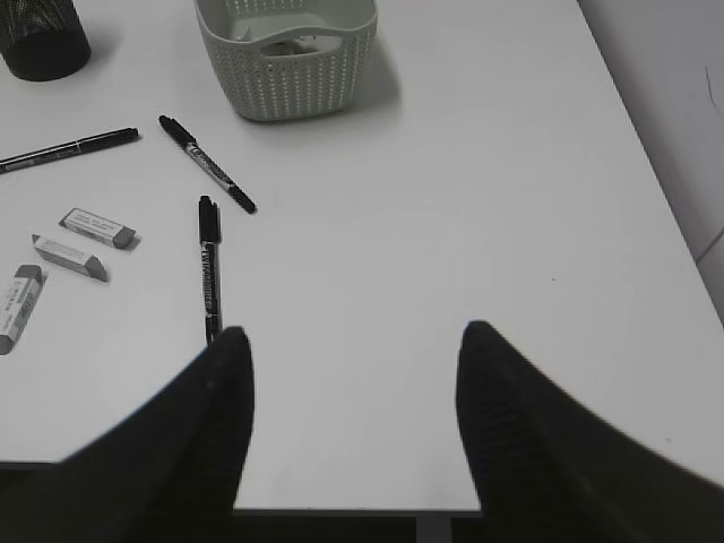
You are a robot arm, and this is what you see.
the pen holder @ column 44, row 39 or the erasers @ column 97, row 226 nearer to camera The erasers.
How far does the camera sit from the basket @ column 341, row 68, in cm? Roughly 47.5 centimetres.
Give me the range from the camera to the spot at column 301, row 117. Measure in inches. Roughly 20.1 inches.
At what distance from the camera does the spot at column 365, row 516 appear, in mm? Roughly 323 millimetres.
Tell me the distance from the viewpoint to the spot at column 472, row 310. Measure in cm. Roughly 40.1 centimetres.
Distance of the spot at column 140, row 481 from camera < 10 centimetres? Yes.
